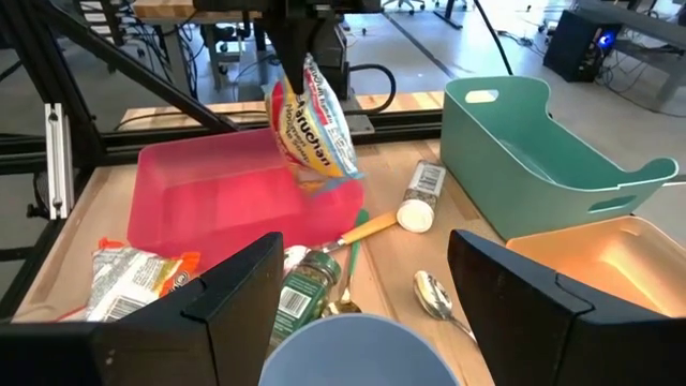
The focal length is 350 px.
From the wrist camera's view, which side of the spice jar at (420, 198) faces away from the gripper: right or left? right
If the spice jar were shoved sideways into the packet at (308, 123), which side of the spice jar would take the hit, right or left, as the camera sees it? left
